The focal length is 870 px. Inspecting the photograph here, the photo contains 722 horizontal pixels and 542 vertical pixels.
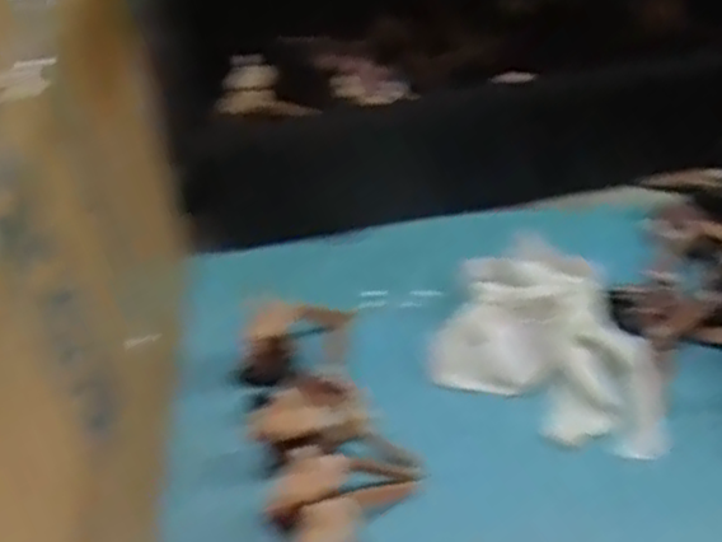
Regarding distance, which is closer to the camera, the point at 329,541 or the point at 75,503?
the point at 75,503

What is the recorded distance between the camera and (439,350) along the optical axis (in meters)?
0.460

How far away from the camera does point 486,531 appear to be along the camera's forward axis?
0.409 m

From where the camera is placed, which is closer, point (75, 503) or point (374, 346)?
point (75, 503)

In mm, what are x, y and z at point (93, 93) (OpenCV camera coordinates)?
(-106, -70, 338)

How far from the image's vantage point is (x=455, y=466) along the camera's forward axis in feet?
1.395

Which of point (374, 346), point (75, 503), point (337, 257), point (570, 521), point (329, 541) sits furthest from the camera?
point (337, 257)

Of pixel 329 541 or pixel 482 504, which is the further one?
pixel 482 504

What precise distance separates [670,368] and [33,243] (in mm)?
319

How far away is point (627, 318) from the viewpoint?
0.462m

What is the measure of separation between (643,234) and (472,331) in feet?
0.404

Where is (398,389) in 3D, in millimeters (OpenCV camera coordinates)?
(19, 61, 447)

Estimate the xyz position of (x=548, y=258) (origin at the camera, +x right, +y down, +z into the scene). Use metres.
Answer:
(0.101, -0.007, 0.477)

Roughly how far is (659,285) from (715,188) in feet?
0.242

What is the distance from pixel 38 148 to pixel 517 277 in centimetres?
26.9

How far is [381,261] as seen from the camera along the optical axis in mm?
524

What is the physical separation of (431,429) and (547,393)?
0.060 meters

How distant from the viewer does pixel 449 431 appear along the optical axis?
435mm

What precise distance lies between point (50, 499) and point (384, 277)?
0.284 meters

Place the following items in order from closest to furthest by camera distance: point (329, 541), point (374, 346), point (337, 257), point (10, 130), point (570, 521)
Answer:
1. point (10, 130)
2. point (329, 541)
3. point (570, 521)
4. point (374, 346)
5. point (337, 257)

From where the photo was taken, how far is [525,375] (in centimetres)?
44.2

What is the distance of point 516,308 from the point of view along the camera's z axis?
17.79 inches

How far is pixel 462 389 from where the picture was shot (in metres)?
0.449
